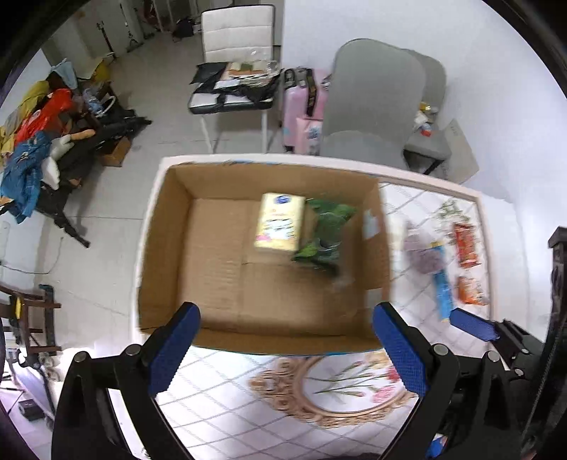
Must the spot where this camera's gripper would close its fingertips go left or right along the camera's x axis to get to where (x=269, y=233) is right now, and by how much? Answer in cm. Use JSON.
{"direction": "left", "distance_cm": 2.5}

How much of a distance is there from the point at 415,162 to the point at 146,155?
5.947ft

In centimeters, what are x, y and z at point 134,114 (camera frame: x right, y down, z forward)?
(-113.8, -95.0, 113.3)

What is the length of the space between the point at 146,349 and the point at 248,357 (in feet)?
0.994

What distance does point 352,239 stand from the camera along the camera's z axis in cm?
38.4

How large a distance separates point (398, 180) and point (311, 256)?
0.956ft

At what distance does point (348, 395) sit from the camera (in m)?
0.310

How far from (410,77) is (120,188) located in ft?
5.779

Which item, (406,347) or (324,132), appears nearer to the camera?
(406,347)

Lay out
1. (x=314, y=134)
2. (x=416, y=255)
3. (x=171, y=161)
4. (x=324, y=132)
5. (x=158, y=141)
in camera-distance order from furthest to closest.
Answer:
(x=158, y=141) > (x=314, y=134) > (x=324, y=132) > (x=171, y=161) > (x=416, y=255)

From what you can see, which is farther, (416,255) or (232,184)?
(416,255)

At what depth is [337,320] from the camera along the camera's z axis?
13.49 inches

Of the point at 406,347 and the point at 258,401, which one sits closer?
the point at 406,347

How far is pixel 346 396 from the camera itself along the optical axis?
31.0 cm

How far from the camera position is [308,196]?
14.82 inches

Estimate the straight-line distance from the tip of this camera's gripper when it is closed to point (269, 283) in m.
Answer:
0.231

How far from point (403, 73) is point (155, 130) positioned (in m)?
1.668

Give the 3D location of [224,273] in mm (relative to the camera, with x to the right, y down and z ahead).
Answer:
(-104, 56, 356)

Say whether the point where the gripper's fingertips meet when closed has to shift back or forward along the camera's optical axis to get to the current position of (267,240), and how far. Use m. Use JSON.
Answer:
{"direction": "forward", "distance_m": 0.202}

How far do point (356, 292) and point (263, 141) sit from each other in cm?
108.1

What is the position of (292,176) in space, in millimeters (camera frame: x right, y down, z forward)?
(10, -98, 321)

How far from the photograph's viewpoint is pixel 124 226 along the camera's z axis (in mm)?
1098

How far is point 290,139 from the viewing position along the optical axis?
3.556 ft

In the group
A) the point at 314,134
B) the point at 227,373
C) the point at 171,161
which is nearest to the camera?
the point at 227,373

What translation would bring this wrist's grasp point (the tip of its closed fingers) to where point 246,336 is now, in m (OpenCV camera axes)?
(-0.060, 0.113, 0.178)

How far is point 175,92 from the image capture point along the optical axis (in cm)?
146.6

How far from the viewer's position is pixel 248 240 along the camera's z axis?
375 mm
